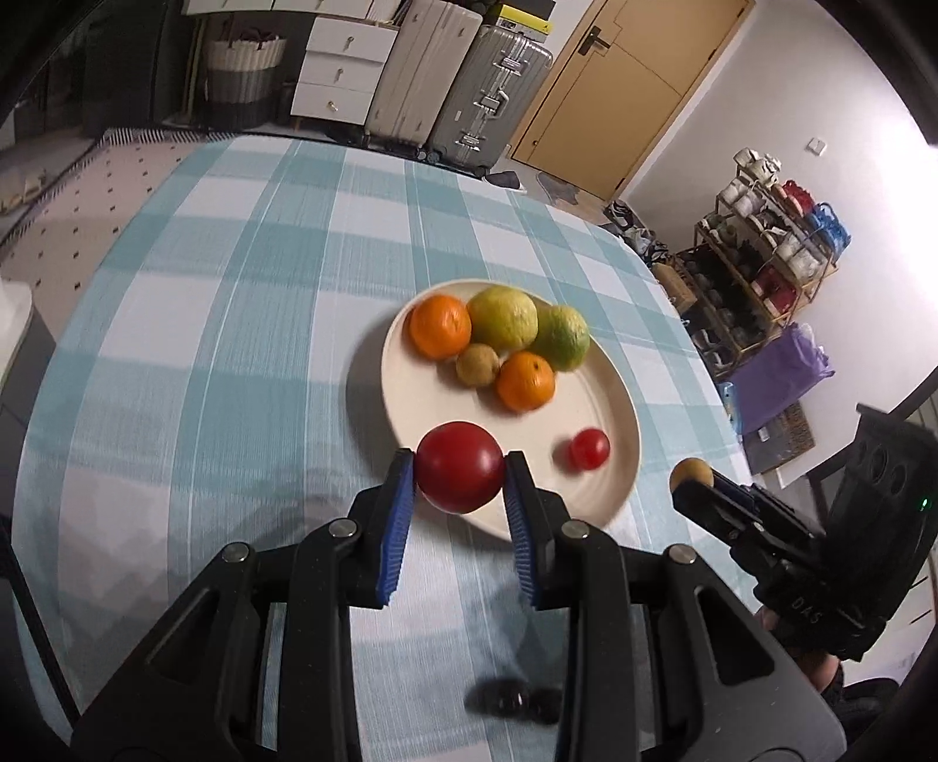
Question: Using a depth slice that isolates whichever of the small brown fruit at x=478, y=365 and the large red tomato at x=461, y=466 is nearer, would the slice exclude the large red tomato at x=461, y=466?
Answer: no

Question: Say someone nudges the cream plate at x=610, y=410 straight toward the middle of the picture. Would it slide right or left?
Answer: left

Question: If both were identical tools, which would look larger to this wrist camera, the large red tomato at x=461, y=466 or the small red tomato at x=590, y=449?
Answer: the large red tomato

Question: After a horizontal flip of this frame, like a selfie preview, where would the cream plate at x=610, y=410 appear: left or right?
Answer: left

